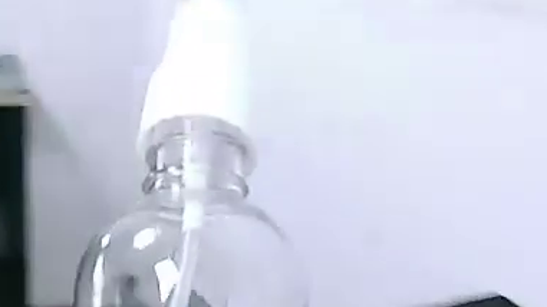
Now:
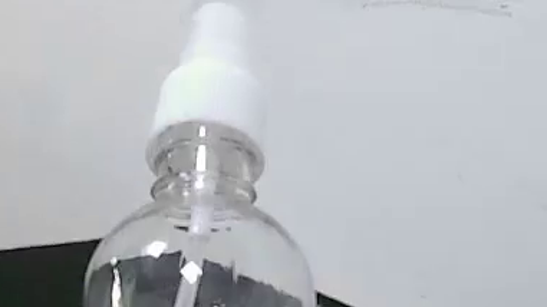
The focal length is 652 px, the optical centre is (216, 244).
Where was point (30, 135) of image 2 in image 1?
[324, 161]
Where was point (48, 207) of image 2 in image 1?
[335, 235]
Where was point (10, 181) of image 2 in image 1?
[298, 202]
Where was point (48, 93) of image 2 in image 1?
[348, 123]
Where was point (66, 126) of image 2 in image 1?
[365, 160]
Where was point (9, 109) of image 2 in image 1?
[304, 132]
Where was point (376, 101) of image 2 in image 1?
out of view
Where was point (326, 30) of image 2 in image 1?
out of view
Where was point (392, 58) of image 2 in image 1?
out of view
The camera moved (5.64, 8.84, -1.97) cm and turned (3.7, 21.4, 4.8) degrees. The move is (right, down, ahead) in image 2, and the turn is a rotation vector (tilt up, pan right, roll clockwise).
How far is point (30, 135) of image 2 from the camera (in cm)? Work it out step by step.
Match in image 1: (324, 161)
Lens distortion: small
Corrected for the turn = (324, 161) rotated by (-3.7, -21.4, -4.8) degrees = (72, 205)
Parallax in y = 205 - 135 = 70 px
Pixels from centre = 205 - 244 = -39 px
Depth = (focal length * move down - pixels from centre * move ahead) / parallax = (652 * 8.84 - (-39) * (-1.97)) / 70 = (5763.68 - 76.83) / 70 = 5686.85 / 70 = 81.2 cm
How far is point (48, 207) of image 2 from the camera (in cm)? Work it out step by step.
Match in image 1: (335, 235)
Lens distortion: small
Corrected for the turn = (335, 235) rotated by (-3.7, -21.4, -4.8) degrees = (89, 278)
Parallax in y = 278 - 207 = 71 px
Pixels from centre = 278 - 244 = 34 px
Depth = (focal length * move down - pixels from centre * move ahead) / parallax = (652 * 8.84 - 34 * (-1.97)) / 71 = (5763.68 - (-66.98)) / 71 = 5830.66 / 71 = 82.1 cm
